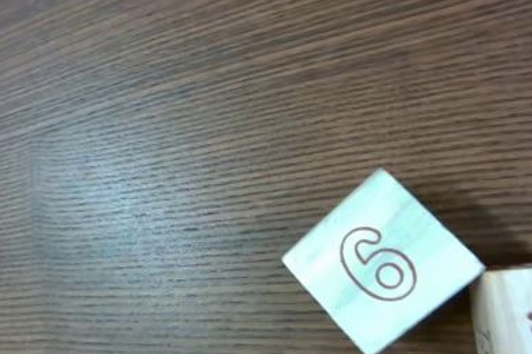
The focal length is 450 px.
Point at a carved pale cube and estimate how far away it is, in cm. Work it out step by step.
Location: (378, 262)
Edge pixels: (329, 313), (432, 217)
Apparent span = √((432 − 329)² + (313 − 217)²) = 141 px
Physical span ≈ 3.0 cm
Distance = focal length × physical span ÷ apparent span = 450 × 3.0 ÷ 141 = 9.6 cm
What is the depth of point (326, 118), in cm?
13.1
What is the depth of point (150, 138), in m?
0.15
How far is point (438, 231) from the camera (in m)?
0.09
